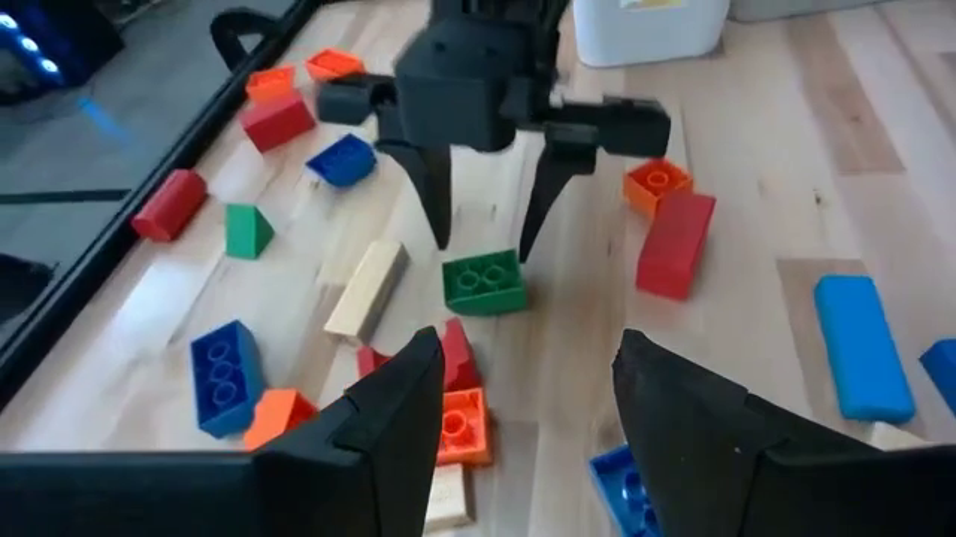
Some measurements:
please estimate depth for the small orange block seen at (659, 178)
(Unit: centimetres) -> Approx. 31.9 centimetres.
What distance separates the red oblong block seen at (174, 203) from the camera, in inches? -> Approx. 15.7 inches.
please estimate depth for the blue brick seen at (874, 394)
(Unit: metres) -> Approx. 0.218 metres.
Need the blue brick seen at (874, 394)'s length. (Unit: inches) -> Approx. 3.0 inches.
